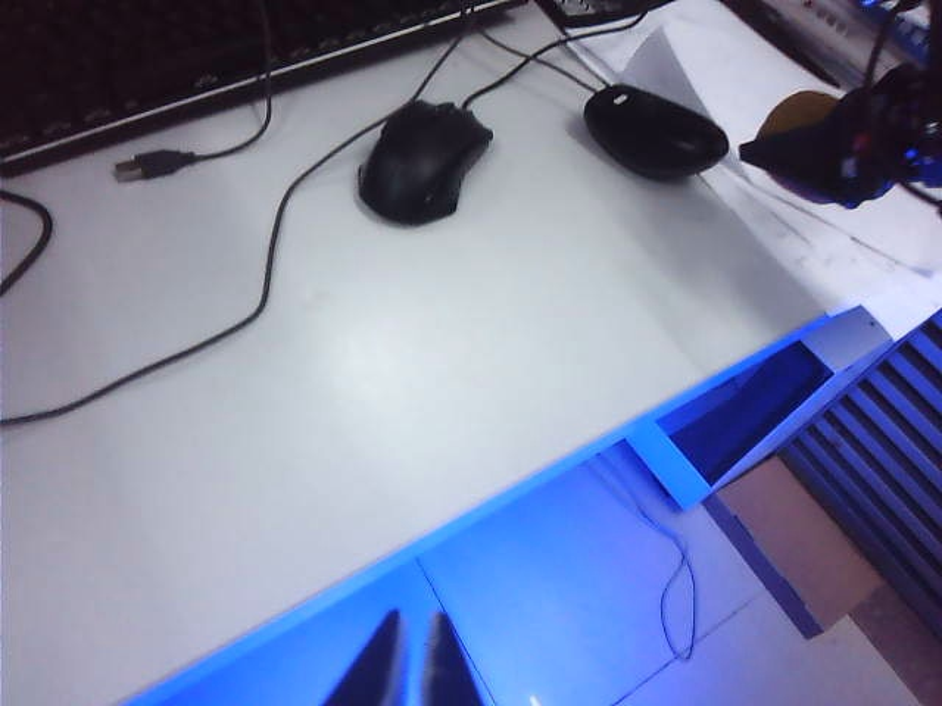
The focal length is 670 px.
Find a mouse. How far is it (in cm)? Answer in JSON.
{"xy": [430, 143], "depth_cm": 41.8}
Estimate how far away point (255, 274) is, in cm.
37.5
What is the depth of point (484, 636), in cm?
100.7
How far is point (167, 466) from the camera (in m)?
0.303
